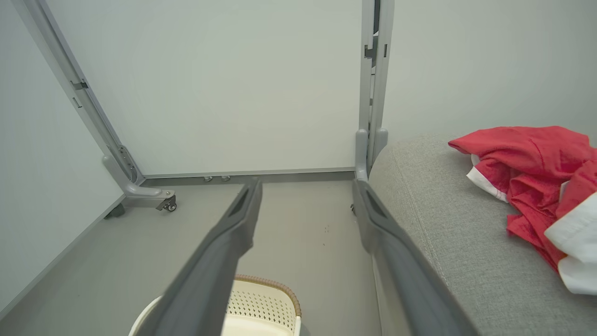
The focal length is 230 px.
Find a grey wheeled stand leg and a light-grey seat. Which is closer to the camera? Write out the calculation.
Grey wheeled stand leg: pixel (137, 192), depth ~ 89.7 cm
Light-grey seat: pixel (513, 295), depth ~ 21.6 cm
Depths: 21.6 < 89.7
Closer to the camera: light-grey seat
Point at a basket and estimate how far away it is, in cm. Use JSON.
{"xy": [264, 307], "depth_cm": 48.8}
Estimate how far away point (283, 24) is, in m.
0.654
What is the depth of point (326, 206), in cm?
83.8
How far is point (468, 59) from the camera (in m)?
0.652
